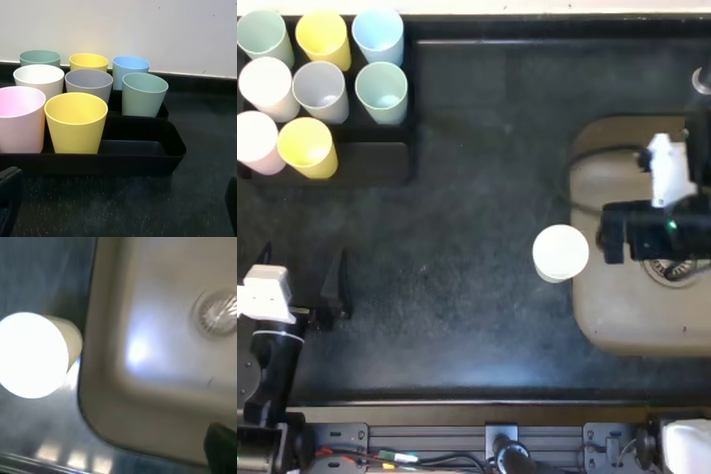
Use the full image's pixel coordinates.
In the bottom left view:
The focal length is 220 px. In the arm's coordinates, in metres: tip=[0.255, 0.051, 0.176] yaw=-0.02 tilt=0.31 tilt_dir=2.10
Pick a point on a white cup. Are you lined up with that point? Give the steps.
White cup: pixel (28, 354)
Going straight down, the gripper lands at: (128, 354)
Offset right in the picture ~ -0.084 m
Offset up in the picture ~ 0.013 m
Picture right, in the arm's axes = (cos(yaw), sin(yaw)) = (cos(-0.02), sin(-0.02)) = (1.000, -0.020)
Picture up, in the arm's axes = (-sin(yaw), cos(yaw)) = (0.020, 1.000)
Move = offset right * picture right + offset up * picture up = -0.084 * (1.000, -0.020) + 0.013 * (0.020, 1.000) = (-0.084, 0.015) m
Goal = tip + move = (0.255, 0.051) + (-0.084, 0.015) = (0.171, 0.066) m
Distance to move = sqrt((-0.084)**2 + 0.015**2) = 0.085 m
Lined up (within 0.02 m)? 0.085 >= 0.02, so no
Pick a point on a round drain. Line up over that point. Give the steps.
Round drain: pixel (220, 308)
Going straight down, the gripper lands at: (128, 354)
Offset right in the picture ~ 0.098 m
Offset up in the picture ~ 0.058 m
Picture right, in the arm's axes = (cos(yaw), sin(yaw)) = (cos(-0.02), sin(-0.02)) = (1.000, -0.020)
Picture up, in the arm's axes = (-sin(yaw), cos(yaw)) = (0.020, 1.000)
Move = offset right * picture right + offset up * picture up = 0.098 * (1.000, -0.020) + 0.058 * (0.020, 1.000) = (0.099, 0.056) m
Goal = tip + move = (0.255, 0.051) + (0.099, 0.056) = (0.354, 0.107) m
Distance to move = sqrt(0.099**2 + 0.056**2) = 0.114 m
Lined up before the move (within 0.02 m)? 0.114 >= 0.02, so no
